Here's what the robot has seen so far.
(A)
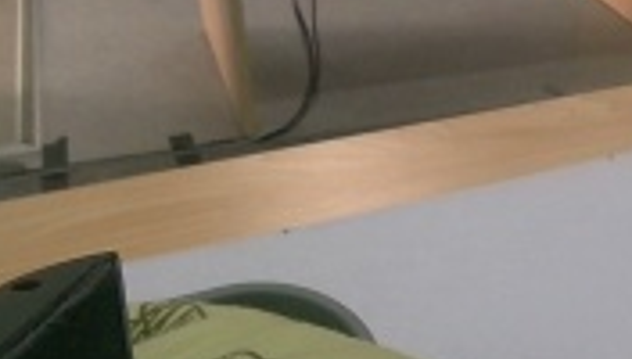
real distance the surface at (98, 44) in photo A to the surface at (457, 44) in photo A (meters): 0.9
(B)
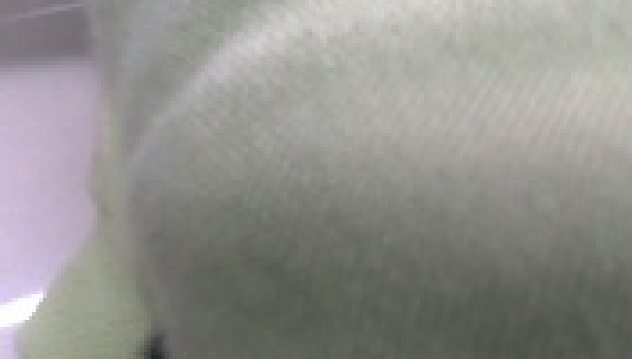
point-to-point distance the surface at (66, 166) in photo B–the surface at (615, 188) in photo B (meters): 0.1
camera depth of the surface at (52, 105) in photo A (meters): 1.9
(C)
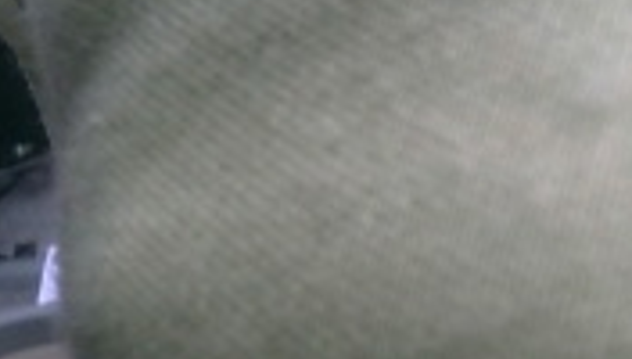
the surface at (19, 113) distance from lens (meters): 1.5
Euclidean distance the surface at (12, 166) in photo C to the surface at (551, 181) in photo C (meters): 1.5
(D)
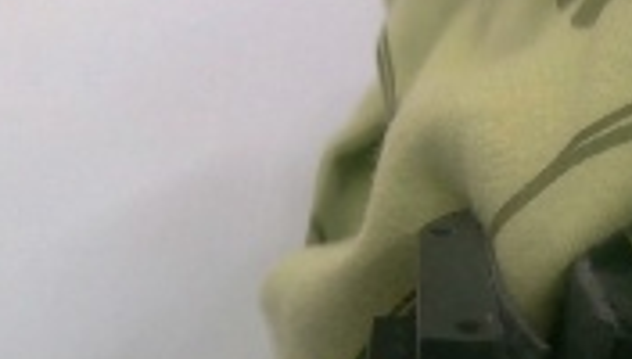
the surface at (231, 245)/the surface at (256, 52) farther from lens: surface at (256, 52)
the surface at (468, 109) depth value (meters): 0.1
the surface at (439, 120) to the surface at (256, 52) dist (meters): 0.2
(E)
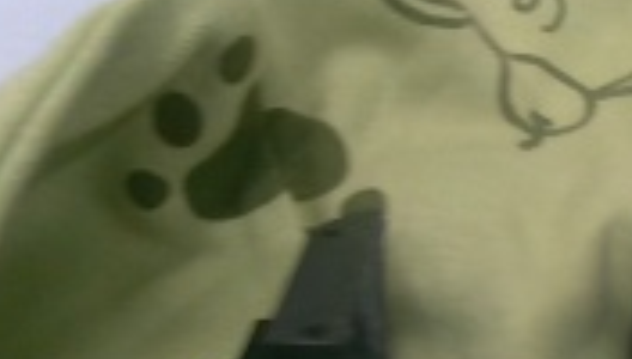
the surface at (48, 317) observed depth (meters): 0.1
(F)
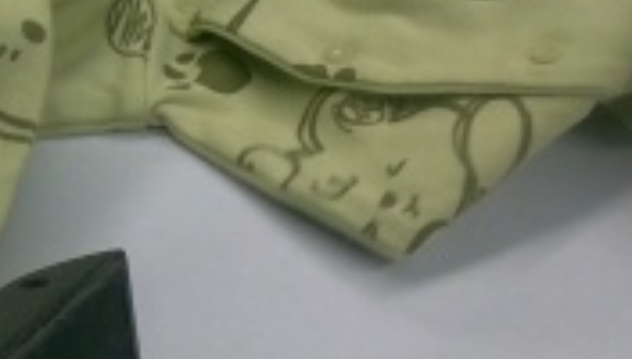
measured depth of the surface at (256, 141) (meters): 0.2
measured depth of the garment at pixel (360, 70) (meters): 0.2
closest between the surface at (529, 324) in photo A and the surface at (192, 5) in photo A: surface at (529, 324) in photo A
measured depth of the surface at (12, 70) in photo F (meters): 0.2
